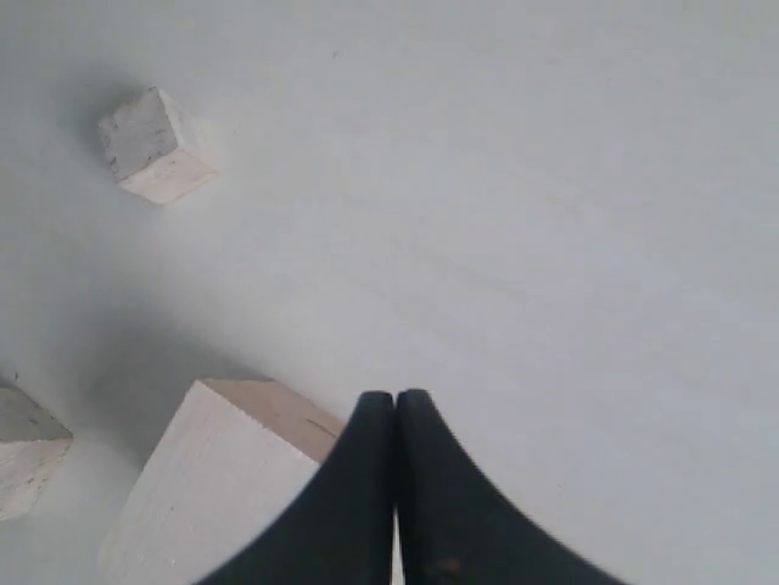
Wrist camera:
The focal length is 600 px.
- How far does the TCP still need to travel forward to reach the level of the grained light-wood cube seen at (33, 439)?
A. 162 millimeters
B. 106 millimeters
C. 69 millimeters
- A.
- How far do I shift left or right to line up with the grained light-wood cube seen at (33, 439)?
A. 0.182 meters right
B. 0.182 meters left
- B.
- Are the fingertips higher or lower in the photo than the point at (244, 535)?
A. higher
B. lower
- A.
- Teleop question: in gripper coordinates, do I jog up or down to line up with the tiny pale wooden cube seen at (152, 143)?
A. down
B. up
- B.
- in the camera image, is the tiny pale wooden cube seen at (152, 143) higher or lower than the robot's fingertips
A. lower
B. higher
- B.
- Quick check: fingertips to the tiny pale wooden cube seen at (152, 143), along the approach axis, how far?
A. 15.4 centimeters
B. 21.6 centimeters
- B.
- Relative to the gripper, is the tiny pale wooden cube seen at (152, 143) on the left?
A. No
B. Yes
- B.
